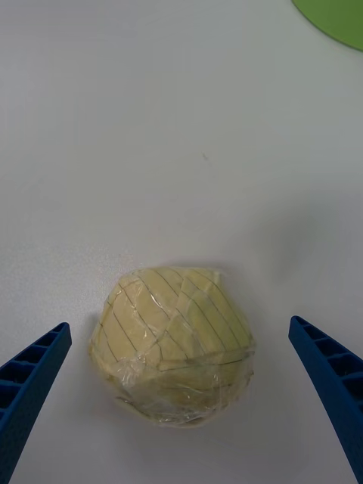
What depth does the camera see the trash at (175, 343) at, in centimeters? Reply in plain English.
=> In this image, the depth of the trash at (175, 343) is roughly 10.0 centimeters.
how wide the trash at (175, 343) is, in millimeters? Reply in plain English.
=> The real-world width of the trash at (175, 343) is close to 58 millimeters.
